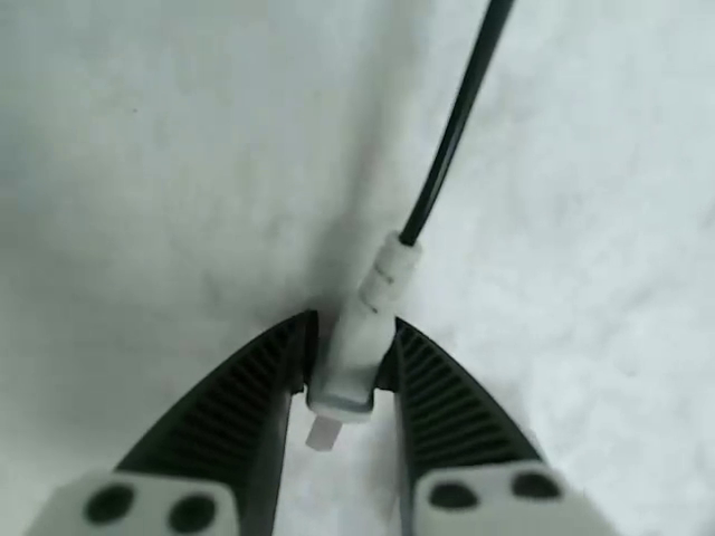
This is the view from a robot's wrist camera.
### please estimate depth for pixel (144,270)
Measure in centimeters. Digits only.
13.5

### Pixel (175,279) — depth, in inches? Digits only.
5.3

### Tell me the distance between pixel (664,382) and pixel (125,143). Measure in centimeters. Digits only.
15.2

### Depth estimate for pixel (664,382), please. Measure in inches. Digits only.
5.4

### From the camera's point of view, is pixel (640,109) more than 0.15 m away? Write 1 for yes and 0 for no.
0

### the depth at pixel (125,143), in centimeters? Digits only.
12.1

